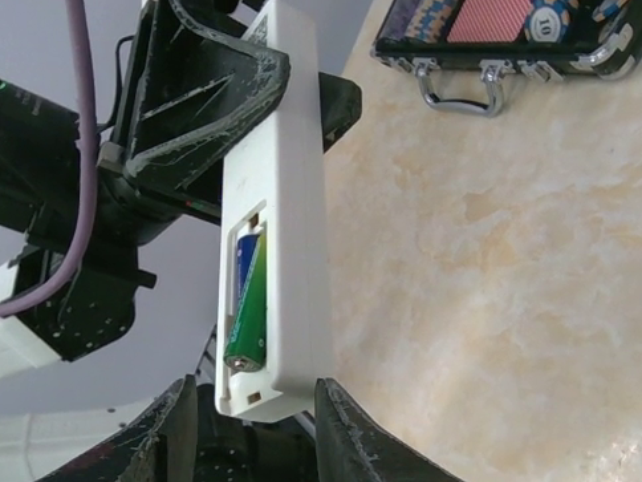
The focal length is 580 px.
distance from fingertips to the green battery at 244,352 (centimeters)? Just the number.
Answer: 1.3
